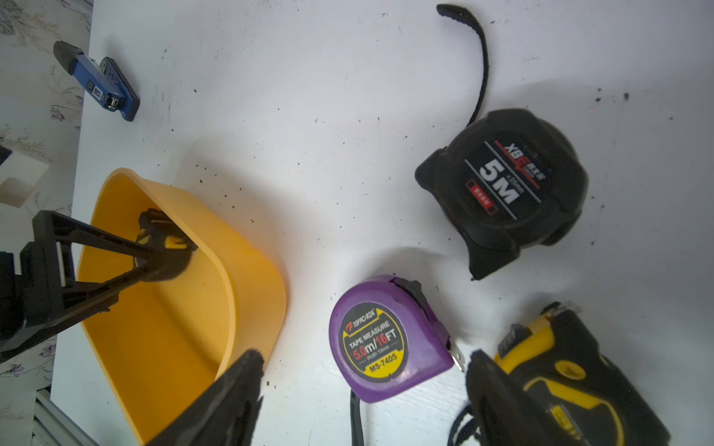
- Find the distance between the point at (630, 414) and the camera. Tell me briefly.
- The point at (630, 414) is at a depth of 10.4 cm.
- Quick one: depth of the point at (300, 73)? Answer in a sentence.
- The point at (300, 73) appears at a camera distance of 23.8 cm.
- What depth does the camera see the point at (156, 209) at? Tell me briefly.
- The scene depth at the point at (156, 209) is 28.5 cm.
- What's the depth of the point at (281, 71) in this frame? Answer in a sentence.
- The camera sees the point at (281, 71) at a depth of 24.9 cm.
